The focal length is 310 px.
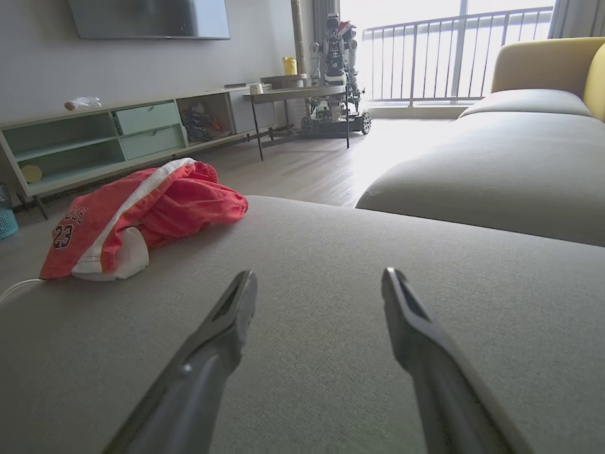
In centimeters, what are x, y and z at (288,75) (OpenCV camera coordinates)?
(-12.9, -139.8, 300.2)

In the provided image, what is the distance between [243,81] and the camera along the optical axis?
3.16 m

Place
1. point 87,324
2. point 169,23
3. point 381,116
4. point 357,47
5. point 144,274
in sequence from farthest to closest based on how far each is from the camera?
1. point 381,116
2. point 357,47
3. point 169,23
4. point 144,274
5. point 87,324

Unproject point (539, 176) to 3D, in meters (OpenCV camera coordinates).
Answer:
(0.444, -0.096, 0.568)

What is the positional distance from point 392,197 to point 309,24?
150.51 inches

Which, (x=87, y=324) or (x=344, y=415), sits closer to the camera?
(x=344, y=415)

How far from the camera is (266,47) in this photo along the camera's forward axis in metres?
3.35

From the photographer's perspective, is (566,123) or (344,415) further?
(566,123)

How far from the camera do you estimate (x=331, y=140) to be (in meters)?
2.94

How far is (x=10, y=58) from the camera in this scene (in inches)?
69.03

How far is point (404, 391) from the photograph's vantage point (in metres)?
0.19

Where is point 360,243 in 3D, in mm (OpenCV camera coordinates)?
(70, 20, 370)

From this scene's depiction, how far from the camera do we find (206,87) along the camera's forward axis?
2844 mm

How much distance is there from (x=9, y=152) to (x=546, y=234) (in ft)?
7.03

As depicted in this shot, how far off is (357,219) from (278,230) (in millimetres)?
114

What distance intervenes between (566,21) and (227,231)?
12.335 ft

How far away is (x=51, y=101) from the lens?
6.378 feet

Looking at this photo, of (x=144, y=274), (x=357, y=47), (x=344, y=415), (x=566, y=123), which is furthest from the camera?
(x=357, y=47)

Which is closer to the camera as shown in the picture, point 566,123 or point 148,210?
point 148,210

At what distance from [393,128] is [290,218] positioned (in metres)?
3.12

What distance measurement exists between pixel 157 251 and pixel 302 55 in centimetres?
352.4

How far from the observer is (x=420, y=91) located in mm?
3754

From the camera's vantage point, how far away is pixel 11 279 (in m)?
1.17
